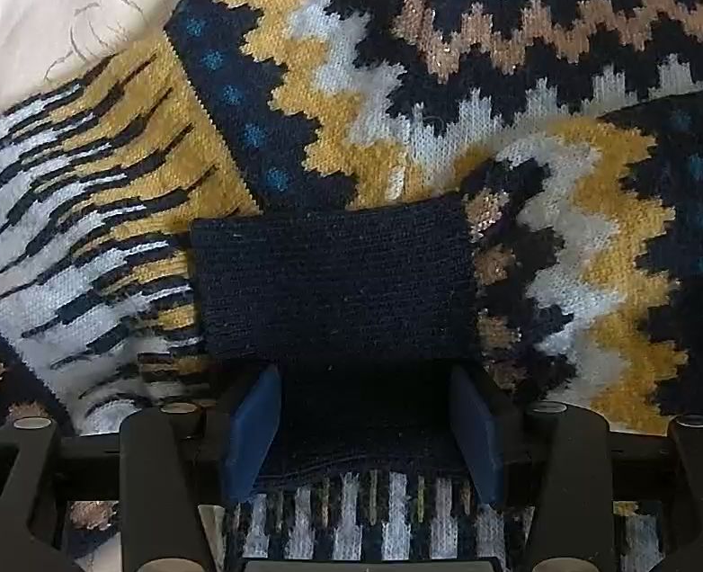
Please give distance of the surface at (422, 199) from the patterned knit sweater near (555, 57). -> 48 millimetres
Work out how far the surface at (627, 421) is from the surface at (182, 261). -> 101 millimetres
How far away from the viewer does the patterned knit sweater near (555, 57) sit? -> 147 millimetres
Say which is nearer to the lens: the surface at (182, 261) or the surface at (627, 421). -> the surface at (627, 421)
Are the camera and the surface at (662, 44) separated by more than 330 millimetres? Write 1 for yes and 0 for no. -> 0
